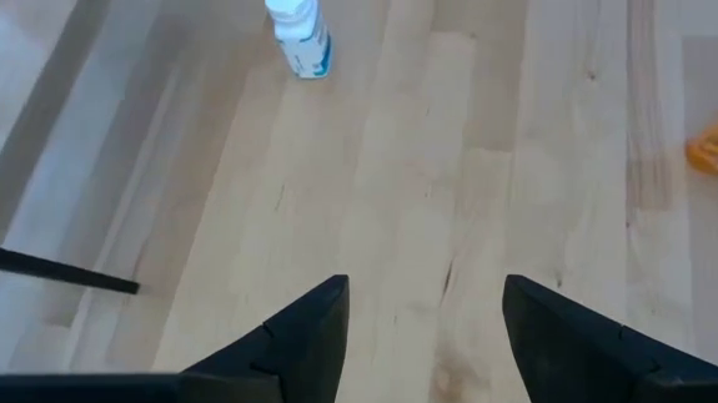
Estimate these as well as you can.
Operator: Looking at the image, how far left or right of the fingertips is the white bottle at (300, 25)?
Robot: left by 8.9 cm
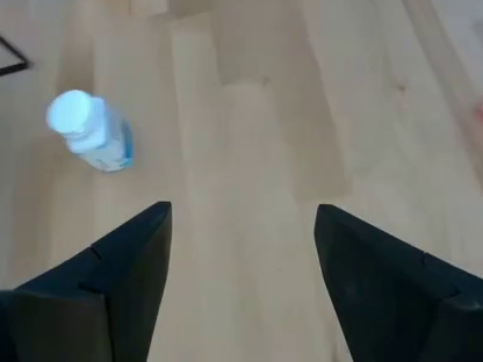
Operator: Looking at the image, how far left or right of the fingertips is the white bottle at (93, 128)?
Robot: left by 10.8 cm
